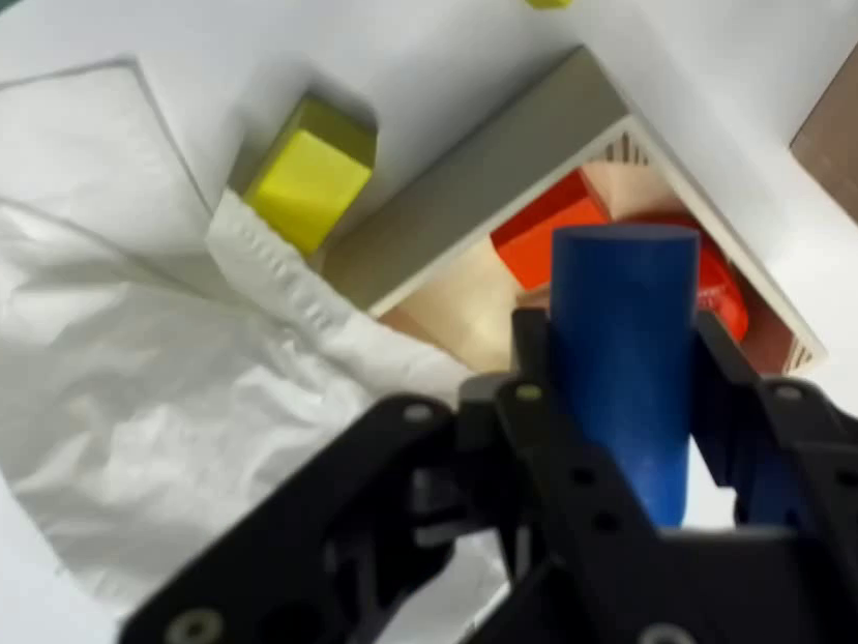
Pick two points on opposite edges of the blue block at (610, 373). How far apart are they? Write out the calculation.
Physical span ≈ 2.5 cm
Edges: (558, 371), (689, 377)
Span in the image = √((689 - 558)² + (377 - 371)²) = 131 px
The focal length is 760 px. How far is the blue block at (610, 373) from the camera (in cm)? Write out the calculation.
Depth = focal length × physical span / span in the image = 760 × 2.5 / 131 = 14.5 cm
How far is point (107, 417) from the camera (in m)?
0.258
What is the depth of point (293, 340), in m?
0.260
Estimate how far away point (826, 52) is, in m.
0.293
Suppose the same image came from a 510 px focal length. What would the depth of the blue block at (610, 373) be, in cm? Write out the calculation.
Depth = focal length × physical span / span in the image = 510 × 2.5 / 131 = 9.7 cm
